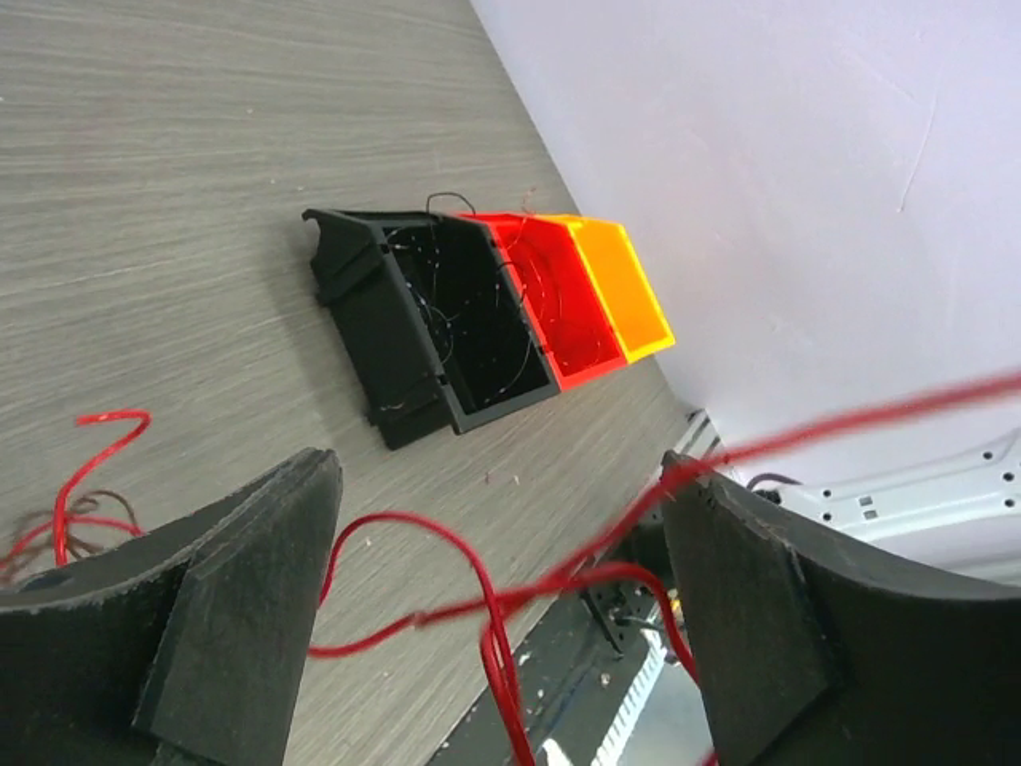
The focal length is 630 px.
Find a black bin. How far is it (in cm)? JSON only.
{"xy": [417, 311], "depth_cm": 38.3}
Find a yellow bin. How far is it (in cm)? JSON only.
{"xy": [618, 278], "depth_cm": 66.7}
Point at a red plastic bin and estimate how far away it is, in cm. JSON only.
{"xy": [544, 264], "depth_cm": 58.4}
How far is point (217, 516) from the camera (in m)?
0.099
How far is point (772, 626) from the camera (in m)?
0.085
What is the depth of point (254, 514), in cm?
10.0
